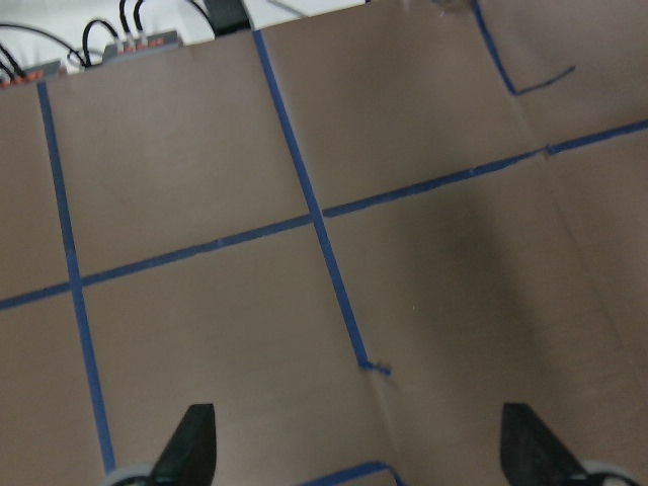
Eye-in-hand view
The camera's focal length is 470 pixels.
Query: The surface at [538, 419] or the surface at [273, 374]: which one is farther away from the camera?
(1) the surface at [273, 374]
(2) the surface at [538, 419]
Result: 1
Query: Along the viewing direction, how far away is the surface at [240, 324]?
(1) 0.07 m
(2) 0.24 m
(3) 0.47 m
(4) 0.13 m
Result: 3
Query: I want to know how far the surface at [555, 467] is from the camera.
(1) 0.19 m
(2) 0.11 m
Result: 2
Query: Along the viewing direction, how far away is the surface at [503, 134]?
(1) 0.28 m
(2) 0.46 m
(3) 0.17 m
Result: 2
